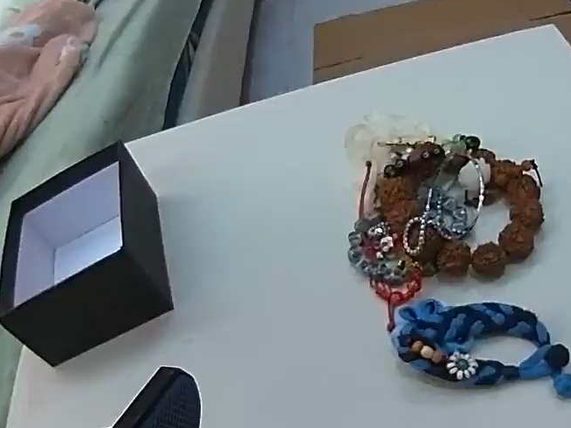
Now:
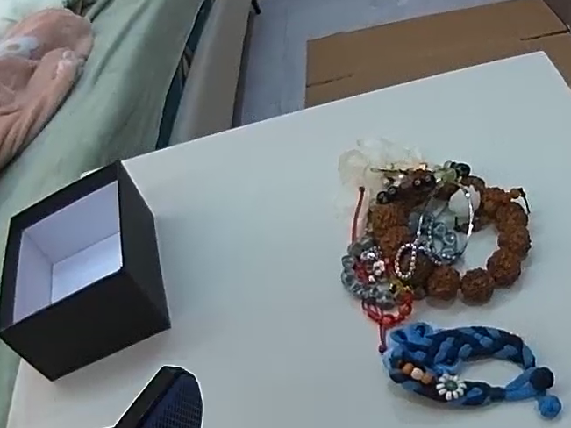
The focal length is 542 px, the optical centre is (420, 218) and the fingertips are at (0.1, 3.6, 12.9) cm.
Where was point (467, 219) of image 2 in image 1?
[478, 192]
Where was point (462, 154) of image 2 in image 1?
[471, 128]
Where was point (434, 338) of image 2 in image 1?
[445, 315]
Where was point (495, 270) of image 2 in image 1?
[507, 244]
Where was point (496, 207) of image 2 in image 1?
[507, 180]
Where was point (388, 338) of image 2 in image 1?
[397, 316]
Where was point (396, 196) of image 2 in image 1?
[404, 169]
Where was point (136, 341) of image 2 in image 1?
[139, 324]
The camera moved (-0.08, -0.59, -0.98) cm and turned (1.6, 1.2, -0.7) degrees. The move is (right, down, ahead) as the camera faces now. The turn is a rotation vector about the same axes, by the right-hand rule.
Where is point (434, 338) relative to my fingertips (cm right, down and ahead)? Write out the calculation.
Match in image 1: (445, 315)
Lens distortion: small
Corrected for the turn = (445, 315) rotated by (-1.6, -1.2, 0.7) degrees = (432, 331)
Shift in y = 331 - 338 = -7 px, too small to triangulate
Depth ~ 26.6 cm
Right of the camera = (x - centre x) * depth / focal length = (434 - 420) * 26.6 / 542 = 0.7 cm
Down from the camera = (y - centre y) * depth / focal length = (338 - 218) * 26.6 / 542 = 5.9 cm
Offset = (right, down, depth) - fingertips = (0.7, 5.9, 26.6) - (0.1, 3.6, 12.9) = (0.6, 2.3, 13.7) cm
Between the fingers? no
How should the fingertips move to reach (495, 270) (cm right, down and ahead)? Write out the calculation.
Match in image 1: (507, 244)
Lens distortion: small
Corrected for the turn = (507, 244) rotated by (-1.6, -1.2, 0.7) degrees = (495, 260)
Shift in y = 260 - 270 = -10 px
Pixels from centre = 260 - 218 = 42 px
Depth = (focal length * move down - pixels from centre * move ahead) / shift = (542 * (-0.59) - 42 * (-0.98)) / (-10) = (-319.78 - (-41.16)) / (-10) = -278.62 / (-10) = 27.9 cm
Right of the camera = (x - centre x) * depth / focal length = (495 - 420) * 27.9 / 542 = 3.9 cm
Down from the camera = (y - centre y) * depth / focal length = (270 - 218) * 27.9 / 542 = 2.7 cm
Offset = (right, down, depth) - fingertips = (3.9, 2.7, 27.9) - (0.1, 3.6, 12.9) = (3.8, -0.9, 15.0) cm
Between the fingers? no
